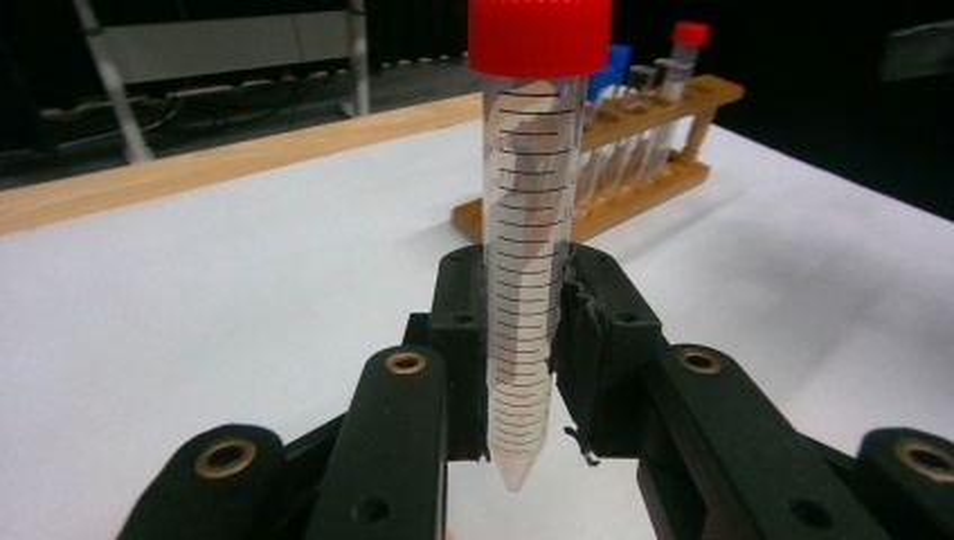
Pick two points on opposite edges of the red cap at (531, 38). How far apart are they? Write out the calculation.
True size: about 2.0 cm
Edges: (469, 38), (608, 38)
Size in pixels = 608 - 469 = 139 px
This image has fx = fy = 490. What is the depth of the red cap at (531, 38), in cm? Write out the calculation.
Distance from the camera = focal length * true size / size in pixels = 490 * 2.0 / 139 = 7.1 cm
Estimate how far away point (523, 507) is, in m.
0.200
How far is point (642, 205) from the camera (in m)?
0.381
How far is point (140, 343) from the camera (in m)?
0.243
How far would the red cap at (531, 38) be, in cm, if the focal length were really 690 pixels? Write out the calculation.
Distance from the camera = focal length * true size / size in pixels = 690 * 2.0 / 139 = 9.9 cm
